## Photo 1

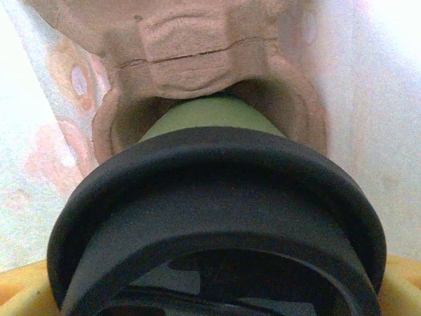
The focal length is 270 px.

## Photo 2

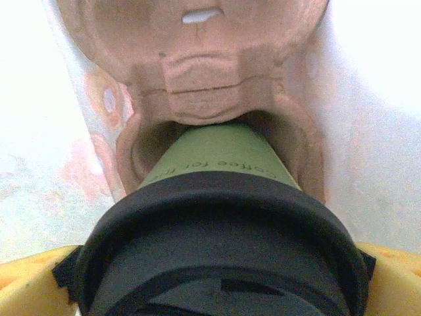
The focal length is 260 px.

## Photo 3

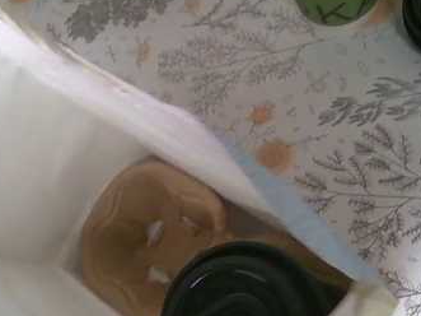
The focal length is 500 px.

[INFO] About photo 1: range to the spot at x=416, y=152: 6.9 inches
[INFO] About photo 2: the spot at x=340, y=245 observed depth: 2.7 inches
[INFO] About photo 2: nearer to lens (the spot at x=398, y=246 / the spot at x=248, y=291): The spot at x=248, y=291
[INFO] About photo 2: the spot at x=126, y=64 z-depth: 5.7 inches
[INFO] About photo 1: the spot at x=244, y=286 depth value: 2.8 inches
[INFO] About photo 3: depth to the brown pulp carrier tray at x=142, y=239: 14.0 inches
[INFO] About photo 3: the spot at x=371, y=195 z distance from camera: 13.6 inches
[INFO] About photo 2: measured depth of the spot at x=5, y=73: 6.2 inches
